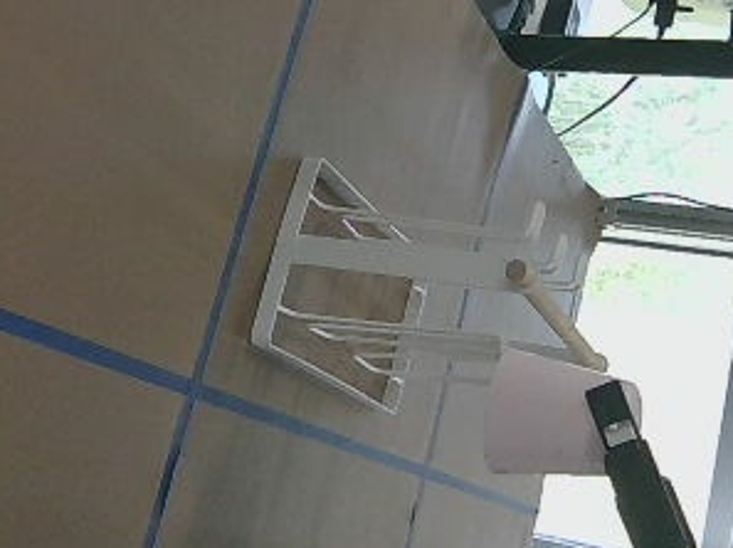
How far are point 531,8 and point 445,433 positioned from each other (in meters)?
0.539

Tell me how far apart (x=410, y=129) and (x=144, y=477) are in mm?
379

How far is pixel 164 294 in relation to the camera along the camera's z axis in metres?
0.656

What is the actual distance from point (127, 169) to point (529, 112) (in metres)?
0.641

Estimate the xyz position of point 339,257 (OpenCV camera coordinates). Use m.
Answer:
(-0.017, -0.010, 0.737)

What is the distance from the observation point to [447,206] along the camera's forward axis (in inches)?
39.72

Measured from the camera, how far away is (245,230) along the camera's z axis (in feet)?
2.371

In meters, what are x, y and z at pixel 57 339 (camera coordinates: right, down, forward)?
(-0.152, 0.032, 0.584)

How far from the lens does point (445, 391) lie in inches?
41.90

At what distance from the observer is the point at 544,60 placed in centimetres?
125.5

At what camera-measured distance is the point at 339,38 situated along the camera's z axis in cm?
79.4

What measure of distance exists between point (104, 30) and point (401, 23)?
0.344 m

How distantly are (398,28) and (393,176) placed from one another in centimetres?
11.5

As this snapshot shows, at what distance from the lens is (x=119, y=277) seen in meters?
0.618

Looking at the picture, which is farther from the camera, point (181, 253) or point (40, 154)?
point (181, 253)

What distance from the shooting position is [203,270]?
68.7 cm

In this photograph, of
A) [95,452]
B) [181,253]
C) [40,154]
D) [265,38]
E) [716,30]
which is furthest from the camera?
[716,30]

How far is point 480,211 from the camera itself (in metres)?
1.086

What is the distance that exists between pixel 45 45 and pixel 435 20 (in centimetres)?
45.1

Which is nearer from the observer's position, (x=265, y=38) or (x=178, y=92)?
(x=178, y=92)

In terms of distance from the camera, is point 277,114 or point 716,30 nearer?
point 277,114

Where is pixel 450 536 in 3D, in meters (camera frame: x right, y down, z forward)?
(0.082, 0.256, 1.127)

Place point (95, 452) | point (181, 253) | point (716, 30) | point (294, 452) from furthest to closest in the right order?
point (716, 30) → point (294, 452) → point (181, 253) → point (95, 452)
